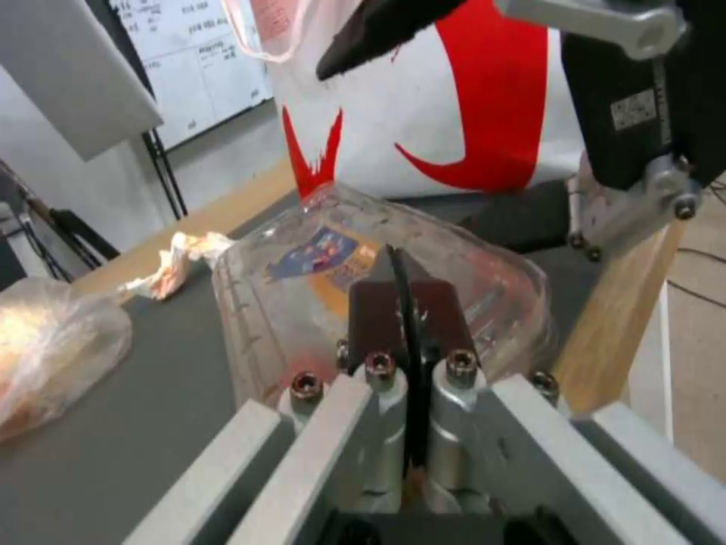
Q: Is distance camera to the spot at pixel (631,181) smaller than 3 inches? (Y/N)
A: N.
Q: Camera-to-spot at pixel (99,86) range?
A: Around 54.9 inches.
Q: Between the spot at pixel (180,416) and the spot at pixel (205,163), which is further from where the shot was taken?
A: The spot at pixel (205,163).
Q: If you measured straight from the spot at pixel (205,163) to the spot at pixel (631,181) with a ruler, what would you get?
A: Around 121.1 inches.
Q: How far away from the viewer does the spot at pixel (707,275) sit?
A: Around 50.3 inches.
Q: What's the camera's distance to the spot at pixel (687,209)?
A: Around 4.7 inches.
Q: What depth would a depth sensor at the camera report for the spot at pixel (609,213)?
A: Around 5.3 inches.
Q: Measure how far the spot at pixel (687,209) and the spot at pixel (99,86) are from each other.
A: Around 69.8 inches.
